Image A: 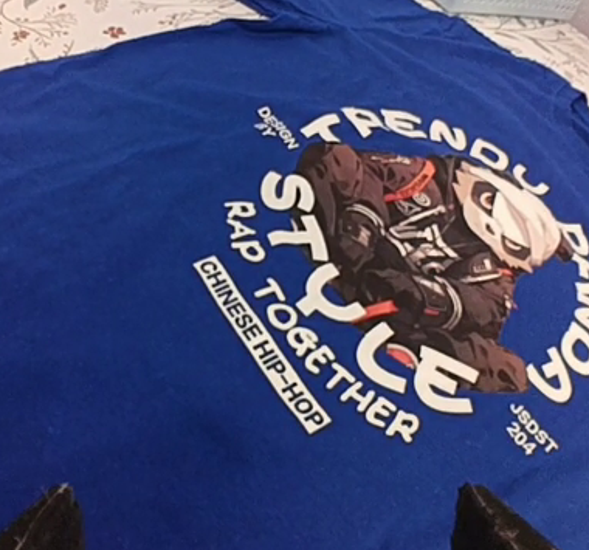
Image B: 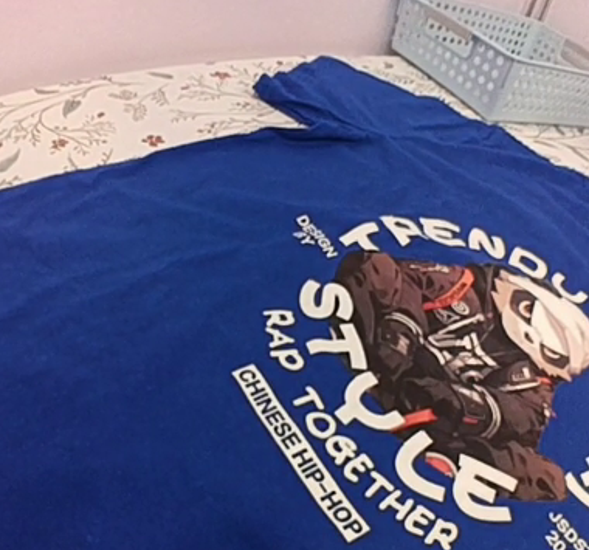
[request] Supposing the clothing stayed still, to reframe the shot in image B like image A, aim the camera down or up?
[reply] Down.
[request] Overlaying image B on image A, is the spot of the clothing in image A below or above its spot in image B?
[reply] Above.
